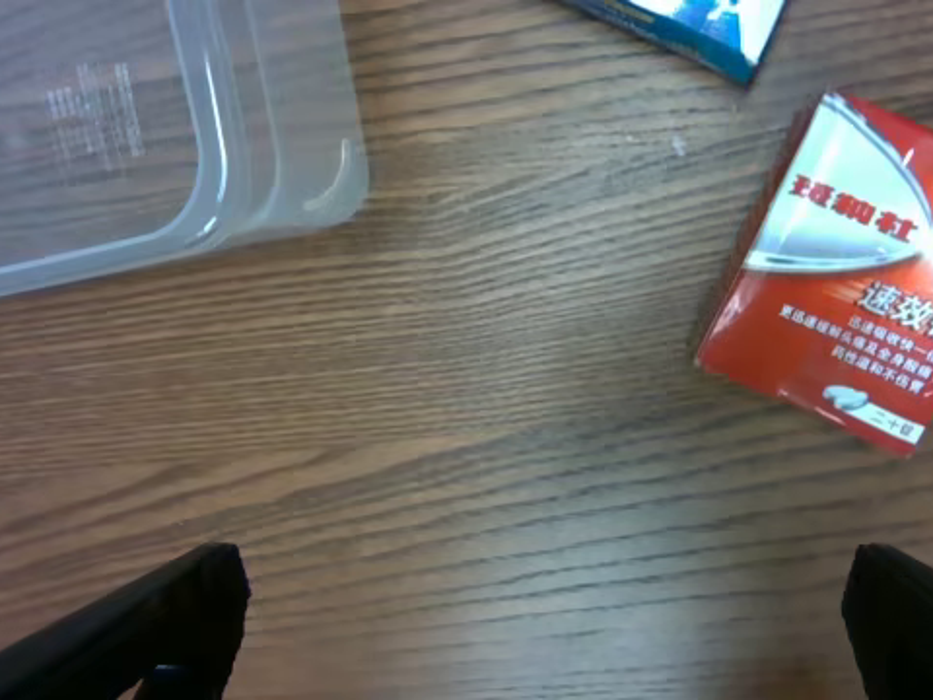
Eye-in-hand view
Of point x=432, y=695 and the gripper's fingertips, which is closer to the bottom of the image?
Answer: Point x=432, y=695.
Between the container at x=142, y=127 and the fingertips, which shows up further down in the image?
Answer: The fingertips.
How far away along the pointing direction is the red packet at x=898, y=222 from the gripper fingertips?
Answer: 105mm.
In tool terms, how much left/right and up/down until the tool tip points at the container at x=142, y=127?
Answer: 157mm to the left / 48mm up.
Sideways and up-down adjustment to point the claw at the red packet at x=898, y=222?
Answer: 102mm to the right / 30mm up.
